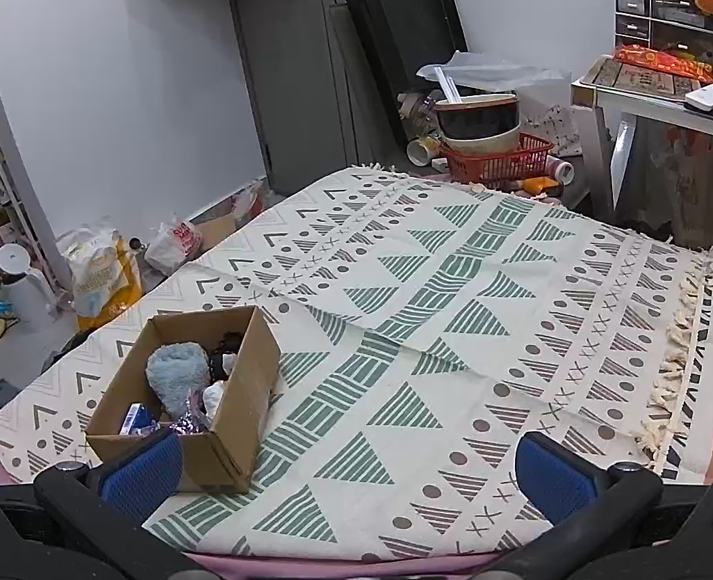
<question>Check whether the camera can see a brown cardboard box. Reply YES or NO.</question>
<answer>YES.</answer>
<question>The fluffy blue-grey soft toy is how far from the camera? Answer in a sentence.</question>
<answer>I'd say 0.546 meters.</answer>
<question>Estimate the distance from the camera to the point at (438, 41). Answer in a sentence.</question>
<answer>I'd say 1.131 meters.</answer>
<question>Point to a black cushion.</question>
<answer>There isn't a black cushion in this view.</answer>
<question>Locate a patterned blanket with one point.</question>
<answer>(437, 338)</answer>
